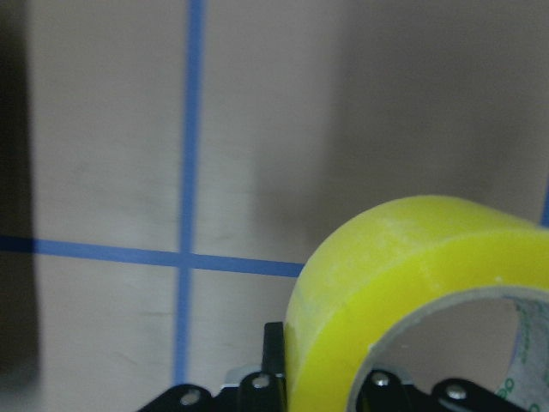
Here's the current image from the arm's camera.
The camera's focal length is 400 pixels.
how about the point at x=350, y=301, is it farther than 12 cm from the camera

No

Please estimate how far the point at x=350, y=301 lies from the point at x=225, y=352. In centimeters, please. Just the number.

20.2

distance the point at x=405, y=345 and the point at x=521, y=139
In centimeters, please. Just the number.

15.7

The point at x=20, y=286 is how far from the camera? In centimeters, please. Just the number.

26.3

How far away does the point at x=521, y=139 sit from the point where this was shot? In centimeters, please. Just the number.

25.3

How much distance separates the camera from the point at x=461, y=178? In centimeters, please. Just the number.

25.7

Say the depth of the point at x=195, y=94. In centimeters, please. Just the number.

24.4

